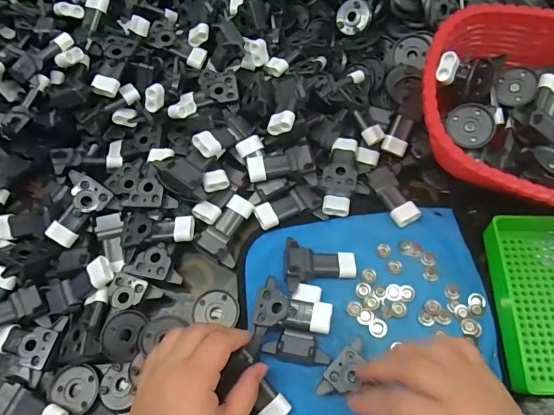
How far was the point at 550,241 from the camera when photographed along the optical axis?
377 mm

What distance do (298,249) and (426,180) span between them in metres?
0.158

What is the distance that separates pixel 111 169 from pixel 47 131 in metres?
0.074

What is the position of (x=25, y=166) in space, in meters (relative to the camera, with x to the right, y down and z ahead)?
(-0.264, -0.043, 0.456)

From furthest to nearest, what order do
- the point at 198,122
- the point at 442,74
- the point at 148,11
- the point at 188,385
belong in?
the point at 148,11 → the point at 198,122 → the point at 442,74 → the point at 188,385

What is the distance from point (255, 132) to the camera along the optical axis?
0.431 metres

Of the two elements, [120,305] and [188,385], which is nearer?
[188,385]

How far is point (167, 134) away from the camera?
451 mm

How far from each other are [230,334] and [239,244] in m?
0.116

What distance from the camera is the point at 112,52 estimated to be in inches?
17.68

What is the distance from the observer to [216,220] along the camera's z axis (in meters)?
0.412

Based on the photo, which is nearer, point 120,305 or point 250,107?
point 120,305

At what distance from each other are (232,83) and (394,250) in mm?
242

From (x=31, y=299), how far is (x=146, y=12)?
348mm

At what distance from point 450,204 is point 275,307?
20.5cm

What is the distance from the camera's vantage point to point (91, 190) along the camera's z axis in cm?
40.9

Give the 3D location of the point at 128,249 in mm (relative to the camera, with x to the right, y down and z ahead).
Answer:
(-138, 40, 400)

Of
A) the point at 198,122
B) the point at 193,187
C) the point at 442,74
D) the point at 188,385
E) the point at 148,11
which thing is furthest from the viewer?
the point at 148,11

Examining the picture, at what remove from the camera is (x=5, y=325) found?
0.386 metres

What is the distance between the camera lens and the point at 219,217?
0.413 m

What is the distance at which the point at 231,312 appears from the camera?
37.9cm

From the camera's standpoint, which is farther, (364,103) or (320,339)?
(364,103)

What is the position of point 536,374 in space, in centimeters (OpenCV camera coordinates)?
(21.2, 13.6, 33.3)
